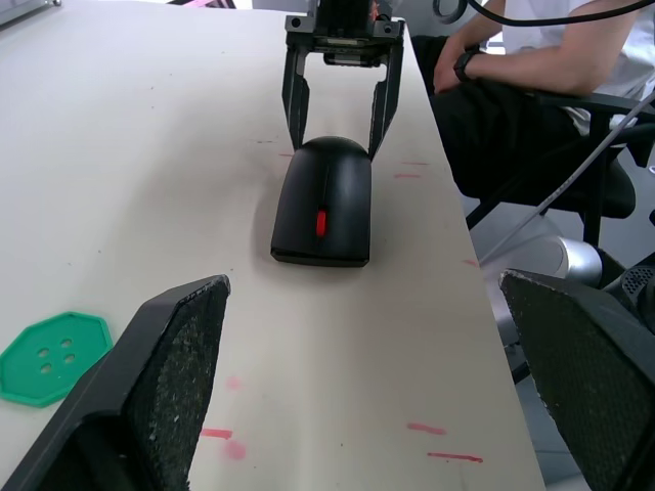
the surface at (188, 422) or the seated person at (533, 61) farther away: seated person at (533, 61)
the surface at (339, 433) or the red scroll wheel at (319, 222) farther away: red scroll wheel at (319, 222)
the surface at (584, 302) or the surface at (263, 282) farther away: surface at (263, 282)
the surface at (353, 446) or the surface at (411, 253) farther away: surface at (411, 253)
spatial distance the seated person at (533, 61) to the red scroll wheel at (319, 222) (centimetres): 82
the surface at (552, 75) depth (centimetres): 81
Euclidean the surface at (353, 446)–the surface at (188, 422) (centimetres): 11
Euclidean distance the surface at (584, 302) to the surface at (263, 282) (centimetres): 18
